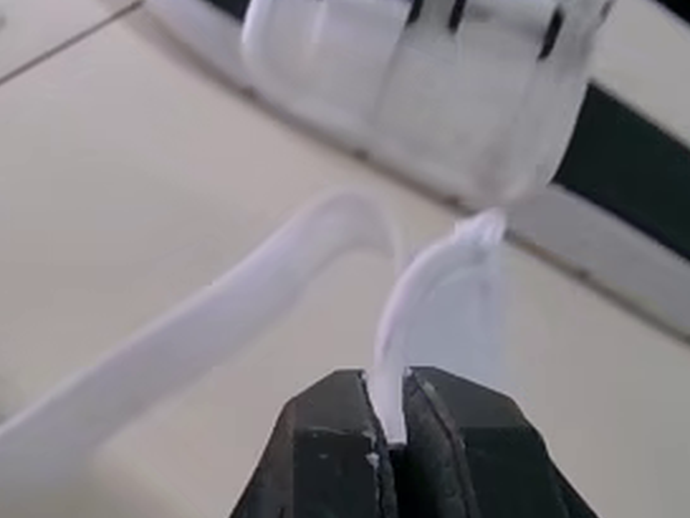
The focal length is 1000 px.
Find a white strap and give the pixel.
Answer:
(441, 299)

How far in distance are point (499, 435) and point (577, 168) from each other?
0.858 ft

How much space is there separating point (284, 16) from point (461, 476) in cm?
24.1

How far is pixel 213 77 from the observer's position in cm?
31.0

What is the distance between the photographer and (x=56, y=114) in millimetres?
266

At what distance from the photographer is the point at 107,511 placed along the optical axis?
0.619ft

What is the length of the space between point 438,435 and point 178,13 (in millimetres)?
252

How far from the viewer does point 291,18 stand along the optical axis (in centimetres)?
29.5

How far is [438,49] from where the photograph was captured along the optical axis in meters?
0.295

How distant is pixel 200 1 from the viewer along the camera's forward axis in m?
0.302

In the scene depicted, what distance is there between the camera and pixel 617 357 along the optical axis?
314 millimetres

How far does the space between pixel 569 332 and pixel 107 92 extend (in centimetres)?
15.6

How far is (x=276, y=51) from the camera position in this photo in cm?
29.9

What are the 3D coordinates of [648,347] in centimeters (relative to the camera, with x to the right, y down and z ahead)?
(9.8, 2.9, 32.6)

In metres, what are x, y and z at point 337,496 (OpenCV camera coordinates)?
(-0.001, 0.017, 0.068)
